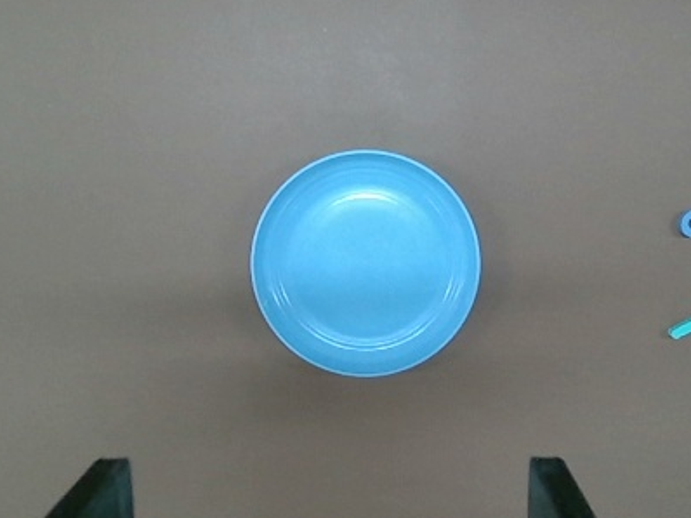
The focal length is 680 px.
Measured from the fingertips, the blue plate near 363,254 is 43.5 centimetres away.
